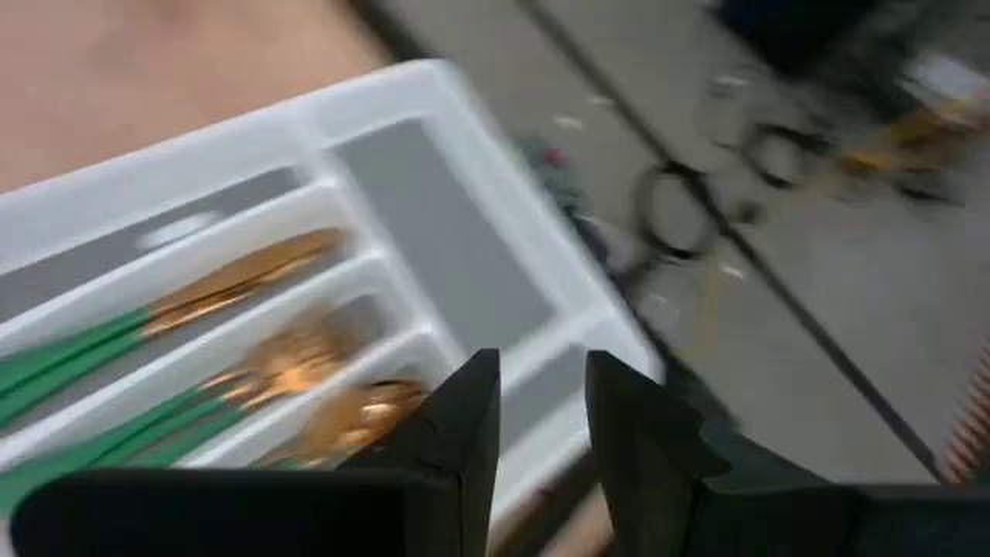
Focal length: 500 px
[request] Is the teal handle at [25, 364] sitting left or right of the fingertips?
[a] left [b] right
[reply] a
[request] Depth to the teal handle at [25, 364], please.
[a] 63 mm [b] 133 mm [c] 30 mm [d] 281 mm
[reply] d
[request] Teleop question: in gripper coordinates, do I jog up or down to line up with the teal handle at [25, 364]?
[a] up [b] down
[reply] b
